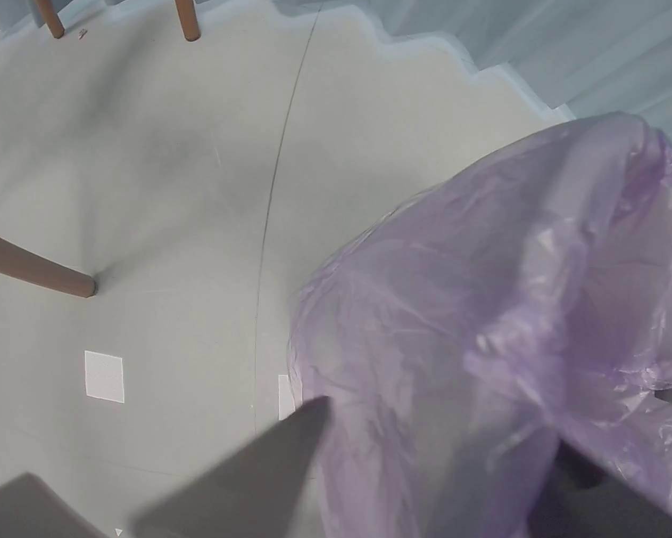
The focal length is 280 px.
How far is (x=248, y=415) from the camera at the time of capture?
0.334 meters

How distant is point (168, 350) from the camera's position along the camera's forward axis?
1.076 feet

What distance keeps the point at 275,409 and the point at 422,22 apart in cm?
69.2

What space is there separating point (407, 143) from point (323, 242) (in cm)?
22.2

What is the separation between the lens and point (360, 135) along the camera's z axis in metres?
0.411

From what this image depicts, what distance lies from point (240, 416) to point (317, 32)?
63.3cm

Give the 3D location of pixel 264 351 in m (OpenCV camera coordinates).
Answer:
(-0.093, 0.103, 0.349)

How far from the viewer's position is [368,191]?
401mm

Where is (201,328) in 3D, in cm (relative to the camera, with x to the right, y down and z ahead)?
(-17.0, 7.4, 33.9)

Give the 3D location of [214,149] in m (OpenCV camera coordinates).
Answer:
(-0.176, -0.163, 0.367)

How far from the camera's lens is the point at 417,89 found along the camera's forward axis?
44.6 cm

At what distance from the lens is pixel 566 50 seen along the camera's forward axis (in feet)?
1.156

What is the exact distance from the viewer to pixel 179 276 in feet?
1.121

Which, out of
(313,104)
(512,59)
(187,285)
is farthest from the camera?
(512,59)

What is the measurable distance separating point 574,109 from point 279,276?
833mm

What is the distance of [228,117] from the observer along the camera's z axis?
0.376 m

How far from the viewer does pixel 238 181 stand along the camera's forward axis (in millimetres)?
369

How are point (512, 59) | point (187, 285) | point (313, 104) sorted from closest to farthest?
point (187, 285) → point (313, 104) → point (512, 59)

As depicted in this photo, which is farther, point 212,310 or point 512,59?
point 512,59

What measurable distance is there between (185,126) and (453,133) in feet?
1.471

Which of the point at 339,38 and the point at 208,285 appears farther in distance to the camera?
the point at 339,38

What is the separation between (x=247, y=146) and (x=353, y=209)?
178mm

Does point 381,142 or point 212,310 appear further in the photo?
point 381,142
